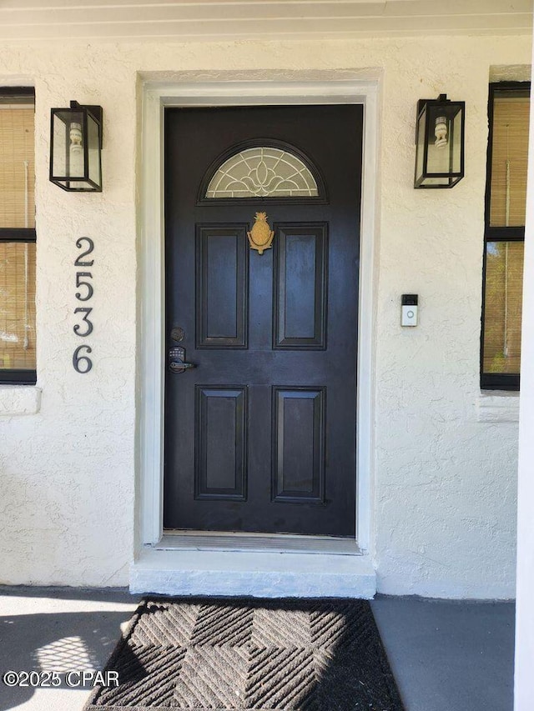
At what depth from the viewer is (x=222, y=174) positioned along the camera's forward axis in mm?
2537

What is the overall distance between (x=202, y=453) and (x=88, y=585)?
0.89 meters

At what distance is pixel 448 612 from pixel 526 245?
6.14 ft

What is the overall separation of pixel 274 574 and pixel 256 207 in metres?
1.96

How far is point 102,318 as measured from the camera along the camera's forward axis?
233 centimetres

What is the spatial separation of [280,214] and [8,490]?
2095 millimetres

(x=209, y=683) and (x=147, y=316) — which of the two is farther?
(x=147, y=316)

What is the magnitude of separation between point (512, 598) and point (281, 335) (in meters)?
1.81

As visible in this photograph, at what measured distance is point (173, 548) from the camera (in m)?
2.46

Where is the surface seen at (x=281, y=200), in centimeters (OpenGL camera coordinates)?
(8, 86, -250)

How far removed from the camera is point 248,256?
2547 millimetres

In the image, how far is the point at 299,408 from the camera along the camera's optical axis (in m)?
2.58

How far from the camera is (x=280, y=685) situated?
176 centimetres

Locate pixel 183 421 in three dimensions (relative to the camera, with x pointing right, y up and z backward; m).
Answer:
(-0.48, -0.38, -2.62)

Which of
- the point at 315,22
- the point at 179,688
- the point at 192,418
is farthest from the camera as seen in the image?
the point at 192,418

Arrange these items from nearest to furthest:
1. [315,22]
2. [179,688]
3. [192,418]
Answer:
[179,688] → [315,22] → [192,418]

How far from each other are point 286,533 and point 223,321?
1.29 meters

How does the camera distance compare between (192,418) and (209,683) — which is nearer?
(209,683)

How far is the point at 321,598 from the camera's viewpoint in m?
2.29

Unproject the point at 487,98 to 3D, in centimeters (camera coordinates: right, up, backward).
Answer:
(109, 127, -222)

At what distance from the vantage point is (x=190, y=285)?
2576mm

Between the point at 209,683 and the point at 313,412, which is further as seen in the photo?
the point at 313,412

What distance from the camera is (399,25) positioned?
2127mm
